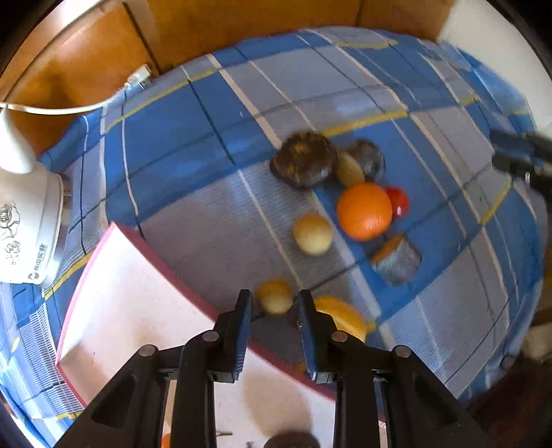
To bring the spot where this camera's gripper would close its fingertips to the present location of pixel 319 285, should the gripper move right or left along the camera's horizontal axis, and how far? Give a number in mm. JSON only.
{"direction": "right", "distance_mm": 33}

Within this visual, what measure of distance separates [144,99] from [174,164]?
14.1 cm

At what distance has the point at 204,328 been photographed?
0.446 ft

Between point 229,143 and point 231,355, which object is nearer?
point 231,355

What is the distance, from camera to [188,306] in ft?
0.454

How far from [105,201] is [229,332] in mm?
189

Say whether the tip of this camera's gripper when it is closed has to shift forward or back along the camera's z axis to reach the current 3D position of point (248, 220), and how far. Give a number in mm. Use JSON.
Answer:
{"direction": "forward", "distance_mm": 26}

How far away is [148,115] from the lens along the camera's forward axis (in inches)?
7.10

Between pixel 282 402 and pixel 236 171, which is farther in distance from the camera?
pixel 236 171

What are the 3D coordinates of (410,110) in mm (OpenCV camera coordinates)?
(168, -160, 184)

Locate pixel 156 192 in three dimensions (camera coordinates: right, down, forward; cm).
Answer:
(-10.1, -4.1, 15.9)

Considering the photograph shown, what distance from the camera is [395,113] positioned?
0.181 meters

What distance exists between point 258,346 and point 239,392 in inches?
1.76

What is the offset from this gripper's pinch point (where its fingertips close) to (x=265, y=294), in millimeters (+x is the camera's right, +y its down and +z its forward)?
(-5, 0, 2)

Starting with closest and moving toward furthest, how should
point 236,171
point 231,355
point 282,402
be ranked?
point 231,355 < point 282,402 < point 236,171

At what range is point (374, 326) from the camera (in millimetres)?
139

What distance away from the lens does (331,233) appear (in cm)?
13.8

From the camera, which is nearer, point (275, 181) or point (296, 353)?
point (296, 353)

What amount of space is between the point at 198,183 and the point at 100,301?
142mm

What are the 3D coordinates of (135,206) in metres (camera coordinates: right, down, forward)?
(-0.122, -0.030, 0.157)

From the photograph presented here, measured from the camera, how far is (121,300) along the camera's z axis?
0.139 meters

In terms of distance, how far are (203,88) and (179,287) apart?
215 millimetres

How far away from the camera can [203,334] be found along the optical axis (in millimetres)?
74

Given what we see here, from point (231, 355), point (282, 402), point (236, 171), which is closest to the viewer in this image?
point (231, 355)

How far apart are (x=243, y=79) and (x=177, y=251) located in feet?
0.658

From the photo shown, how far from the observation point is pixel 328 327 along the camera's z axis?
8.1cm

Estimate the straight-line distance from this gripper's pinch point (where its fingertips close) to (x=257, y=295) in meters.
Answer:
0.014
